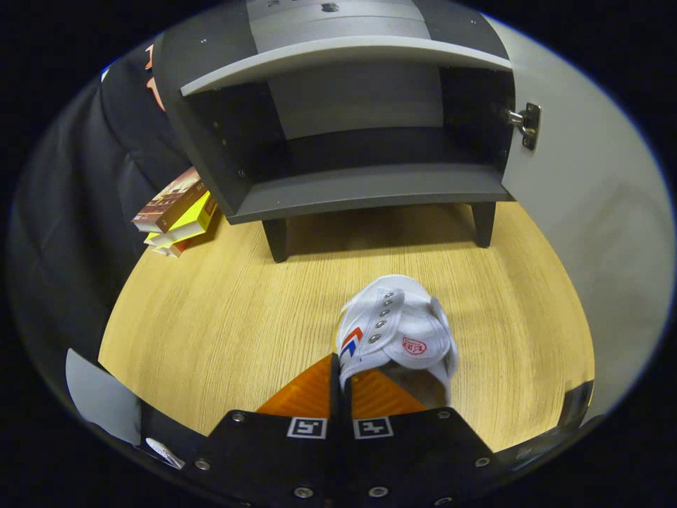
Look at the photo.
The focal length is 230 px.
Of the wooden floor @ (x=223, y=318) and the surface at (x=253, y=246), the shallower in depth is the wooden floor @ (x=223, y=318).
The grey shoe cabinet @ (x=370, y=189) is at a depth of 23.2 cm.
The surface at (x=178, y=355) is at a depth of 25.6 cm.
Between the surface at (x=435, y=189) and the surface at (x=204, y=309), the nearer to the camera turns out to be the surface at (x=435, y=189).
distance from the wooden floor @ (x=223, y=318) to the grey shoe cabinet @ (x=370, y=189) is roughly 27.2 cm
